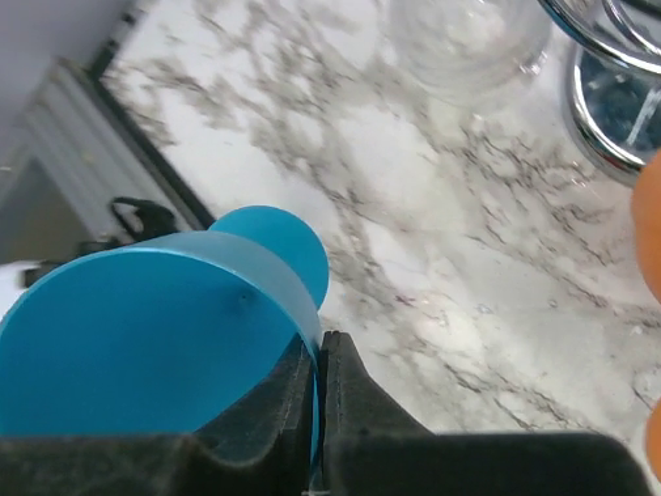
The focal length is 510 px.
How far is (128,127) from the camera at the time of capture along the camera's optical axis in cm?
50.3

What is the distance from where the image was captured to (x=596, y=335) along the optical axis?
323 millimetres

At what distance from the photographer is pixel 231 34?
453 mm

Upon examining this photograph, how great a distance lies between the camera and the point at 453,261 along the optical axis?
0.364m

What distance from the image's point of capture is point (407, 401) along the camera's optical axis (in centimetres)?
37.5

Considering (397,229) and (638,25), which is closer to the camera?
(638,25)

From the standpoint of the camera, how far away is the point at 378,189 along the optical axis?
15.37 inches

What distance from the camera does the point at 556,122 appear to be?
0.338m

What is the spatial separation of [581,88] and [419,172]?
4.63 inches

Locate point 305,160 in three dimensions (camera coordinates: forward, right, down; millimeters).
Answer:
(418, -20, -70)

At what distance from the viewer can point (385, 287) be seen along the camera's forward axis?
0.385 m

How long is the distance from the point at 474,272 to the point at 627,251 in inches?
3.82

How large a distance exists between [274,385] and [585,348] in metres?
0.288

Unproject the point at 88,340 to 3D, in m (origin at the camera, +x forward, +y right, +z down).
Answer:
(0.145, -0.068, 0.026)

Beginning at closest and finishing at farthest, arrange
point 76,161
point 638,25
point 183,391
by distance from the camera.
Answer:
point 183,391
point 638,25
point 76,161

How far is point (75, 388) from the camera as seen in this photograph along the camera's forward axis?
142mm

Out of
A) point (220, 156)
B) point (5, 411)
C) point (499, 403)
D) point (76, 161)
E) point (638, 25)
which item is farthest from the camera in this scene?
point (76, 161)

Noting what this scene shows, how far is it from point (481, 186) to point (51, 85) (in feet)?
1.497

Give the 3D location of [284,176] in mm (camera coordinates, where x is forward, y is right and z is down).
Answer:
(426, -37, -58)

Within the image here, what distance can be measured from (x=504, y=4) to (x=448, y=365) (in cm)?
24.2

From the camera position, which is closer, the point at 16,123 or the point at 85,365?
the point at 85,365

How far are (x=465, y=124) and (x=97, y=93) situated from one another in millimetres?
372
